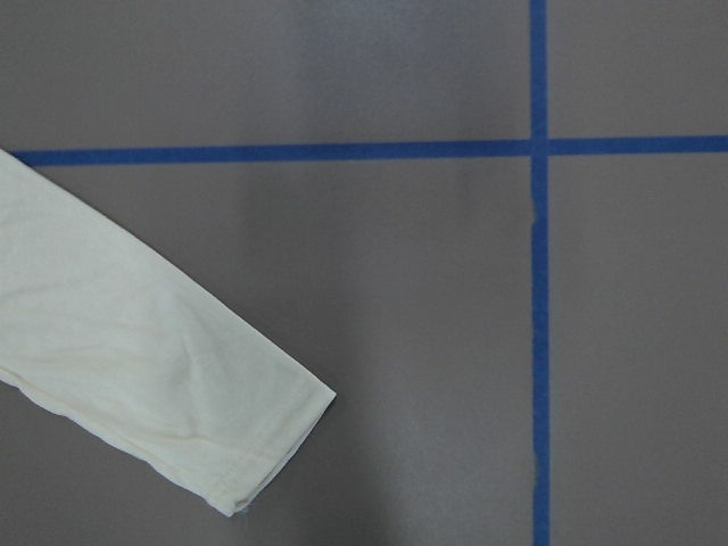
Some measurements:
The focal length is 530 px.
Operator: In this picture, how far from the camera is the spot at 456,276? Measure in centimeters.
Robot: Somewhere near 31.4 cm.
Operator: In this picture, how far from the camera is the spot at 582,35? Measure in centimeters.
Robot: Somewhere near 30.7 cm.
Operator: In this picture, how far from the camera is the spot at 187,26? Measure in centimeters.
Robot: Somewhere near 31.7 cm.
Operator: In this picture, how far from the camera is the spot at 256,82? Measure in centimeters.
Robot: Somewhere near 31.6 cm.
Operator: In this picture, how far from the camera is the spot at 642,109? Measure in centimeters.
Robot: Somewhere near 30.7 cm.
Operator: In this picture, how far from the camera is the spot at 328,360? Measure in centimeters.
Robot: Somewhere near 31.9 cm.
